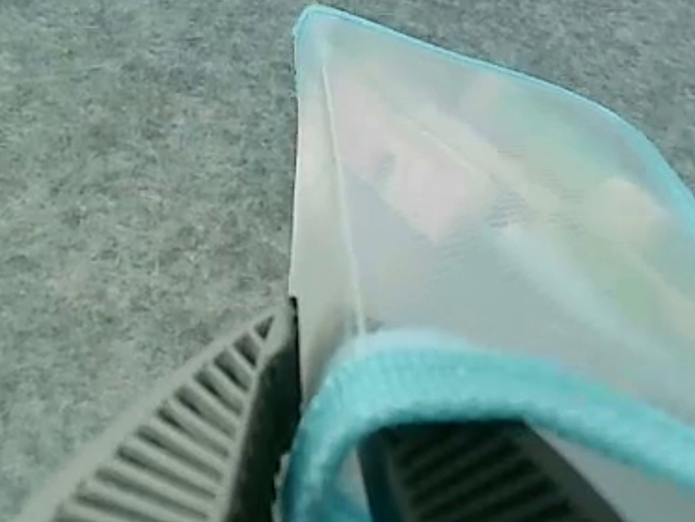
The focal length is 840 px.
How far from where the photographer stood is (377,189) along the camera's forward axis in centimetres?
21.5

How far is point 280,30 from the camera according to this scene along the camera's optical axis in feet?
0.956

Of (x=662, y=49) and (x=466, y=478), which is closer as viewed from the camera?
(x=466, y=478)

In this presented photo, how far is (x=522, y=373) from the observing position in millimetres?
109

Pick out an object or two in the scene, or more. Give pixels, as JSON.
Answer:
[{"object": "blue edge band", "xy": [558, 414]}]

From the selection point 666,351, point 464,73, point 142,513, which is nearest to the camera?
point 142,513

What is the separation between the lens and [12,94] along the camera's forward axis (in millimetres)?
256

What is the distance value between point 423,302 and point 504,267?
0.026 meters

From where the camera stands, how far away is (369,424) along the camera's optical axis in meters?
0.105

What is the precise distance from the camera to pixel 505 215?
21.7 centimetres

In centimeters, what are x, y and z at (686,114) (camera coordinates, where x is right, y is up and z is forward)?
(12.4, 5.3, 29.8)

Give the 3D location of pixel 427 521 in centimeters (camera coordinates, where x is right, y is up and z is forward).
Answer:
(0.9, -2.8, 9.3)

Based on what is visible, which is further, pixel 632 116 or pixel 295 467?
pixel 632 116

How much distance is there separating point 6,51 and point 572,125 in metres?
0.176

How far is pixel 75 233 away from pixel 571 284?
0.429ft

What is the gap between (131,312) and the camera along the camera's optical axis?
21.9 centimetres

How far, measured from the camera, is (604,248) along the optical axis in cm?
21.7
